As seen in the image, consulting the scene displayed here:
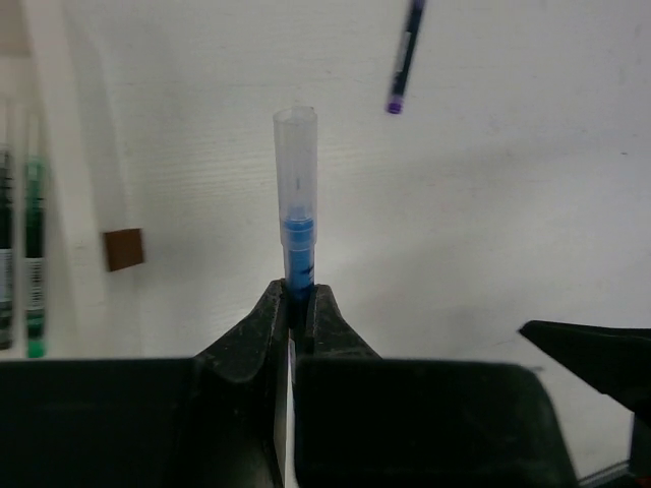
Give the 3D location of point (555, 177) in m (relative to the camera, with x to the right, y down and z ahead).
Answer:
(0.206, -0.061, 0.342)

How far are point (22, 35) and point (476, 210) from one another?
12.91 inches

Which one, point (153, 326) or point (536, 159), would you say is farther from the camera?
point (536, 159)

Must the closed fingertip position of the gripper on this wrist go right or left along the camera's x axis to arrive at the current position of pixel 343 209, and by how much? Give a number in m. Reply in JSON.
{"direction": "right", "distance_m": 0.024}

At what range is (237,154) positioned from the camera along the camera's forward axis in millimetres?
269

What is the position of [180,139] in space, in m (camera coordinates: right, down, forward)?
(-0.089, -0.070, 0.258)

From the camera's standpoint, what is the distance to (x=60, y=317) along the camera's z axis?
0.807ft

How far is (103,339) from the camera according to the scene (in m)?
0.186

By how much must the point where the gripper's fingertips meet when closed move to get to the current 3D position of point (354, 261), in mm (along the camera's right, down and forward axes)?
(33, -6, 149)

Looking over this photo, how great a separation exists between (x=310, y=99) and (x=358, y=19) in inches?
2.69

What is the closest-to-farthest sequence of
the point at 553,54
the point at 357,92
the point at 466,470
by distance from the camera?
the point at 466,470, the point at 357,92, the point at 553,54

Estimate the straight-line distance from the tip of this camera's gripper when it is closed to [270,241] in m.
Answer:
0.135

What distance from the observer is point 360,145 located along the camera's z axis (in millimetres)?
292

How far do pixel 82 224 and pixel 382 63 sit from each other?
0.746ft

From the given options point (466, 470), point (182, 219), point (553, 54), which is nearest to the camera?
point (466, 470)

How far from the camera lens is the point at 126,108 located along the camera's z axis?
0.248 meters

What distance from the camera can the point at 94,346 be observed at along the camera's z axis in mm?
185

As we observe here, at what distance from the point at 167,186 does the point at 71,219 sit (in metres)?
0.085

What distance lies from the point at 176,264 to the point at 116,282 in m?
0.038

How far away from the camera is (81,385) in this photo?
0.033m

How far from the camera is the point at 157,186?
257 millimetres

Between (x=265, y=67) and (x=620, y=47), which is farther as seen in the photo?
(x=620, y=47)

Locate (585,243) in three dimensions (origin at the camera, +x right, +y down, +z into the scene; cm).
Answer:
(24.1, -0.4, 35.7)

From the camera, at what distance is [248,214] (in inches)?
10.79

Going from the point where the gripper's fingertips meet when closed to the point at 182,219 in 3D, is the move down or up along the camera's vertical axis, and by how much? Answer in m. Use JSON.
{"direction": "up", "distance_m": 0.036}

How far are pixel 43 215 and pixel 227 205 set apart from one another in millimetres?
107

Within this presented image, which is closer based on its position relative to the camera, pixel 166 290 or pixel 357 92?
pixel 166 290
